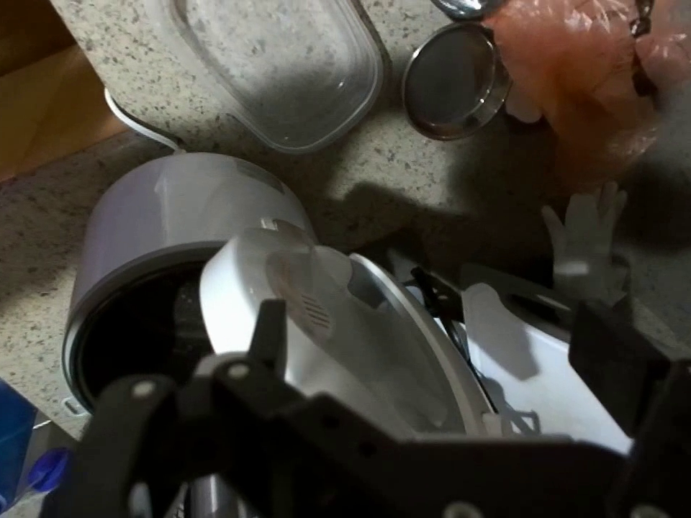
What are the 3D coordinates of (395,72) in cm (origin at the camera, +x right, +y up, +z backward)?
(5.6, 21.1, -59.9)

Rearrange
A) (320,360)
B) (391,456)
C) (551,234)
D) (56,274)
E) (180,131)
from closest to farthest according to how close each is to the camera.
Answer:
(391,456)
(320,360)
(180,131)
(56,274)
(551,234)

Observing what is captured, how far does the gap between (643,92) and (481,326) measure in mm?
293

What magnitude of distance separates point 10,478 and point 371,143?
0.68 metres

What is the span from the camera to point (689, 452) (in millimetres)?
86

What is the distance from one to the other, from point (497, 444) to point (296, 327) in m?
0.17

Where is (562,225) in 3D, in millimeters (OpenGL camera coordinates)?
(321, 50, -793)

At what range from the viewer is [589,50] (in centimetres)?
50.8

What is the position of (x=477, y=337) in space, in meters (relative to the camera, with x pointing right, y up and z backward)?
(0.161, -0.096, -0.652)

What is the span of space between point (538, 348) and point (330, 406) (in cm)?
52.3

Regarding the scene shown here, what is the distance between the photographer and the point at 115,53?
512 mm

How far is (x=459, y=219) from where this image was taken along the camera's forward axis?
0.76m

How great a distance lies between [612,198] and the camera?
30.74 inches

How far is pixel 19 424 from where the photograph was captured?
0.78 m

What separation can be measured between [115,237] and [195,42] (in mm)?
214

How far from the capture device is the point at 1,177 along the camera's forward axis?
1.859 feet

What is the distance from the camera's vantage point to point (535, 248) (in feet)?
2.73

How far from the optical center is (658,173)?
0.76 m

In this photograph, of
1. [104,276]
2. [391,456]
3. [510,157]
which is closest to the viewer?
[391,456]

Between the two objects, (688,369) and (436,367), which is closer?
(688,369)

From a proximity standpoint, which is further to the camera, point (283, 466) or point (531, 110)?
point (531, 110)

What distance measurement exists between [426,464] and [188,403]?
0.06m

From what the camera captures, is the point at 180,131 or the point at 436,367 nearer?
the point at 436,367
